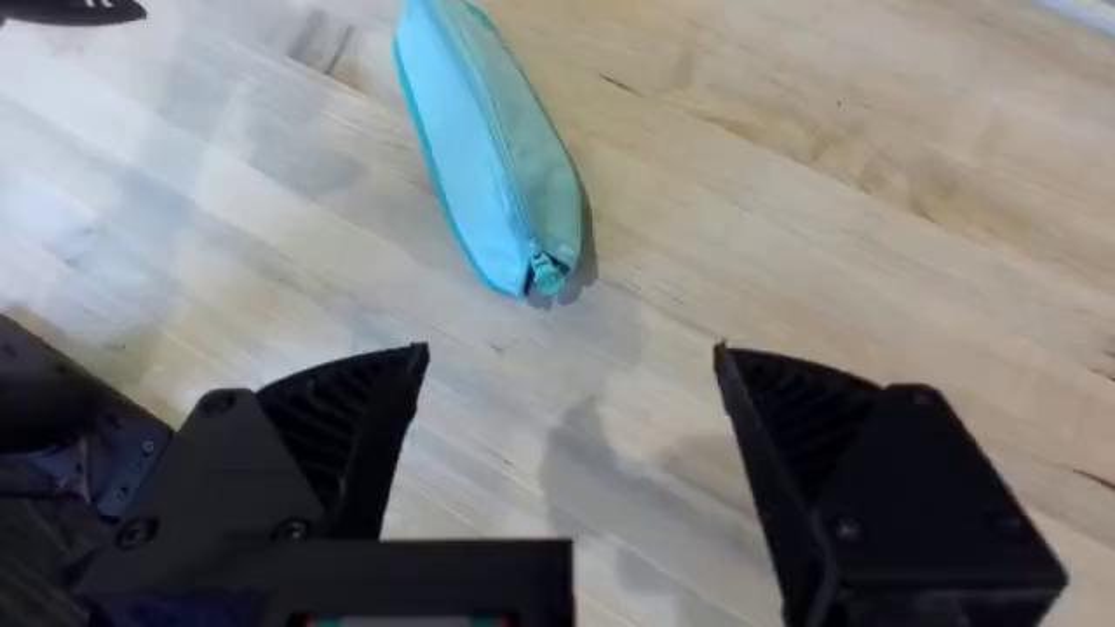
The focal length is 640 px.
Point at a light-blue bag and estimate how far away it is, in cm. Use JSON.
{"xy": [497, 157], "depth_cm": 38.1}
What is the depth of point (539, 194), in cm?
38.9
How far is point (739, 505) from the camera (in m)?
0.404
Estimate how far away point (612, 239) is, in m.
0.445
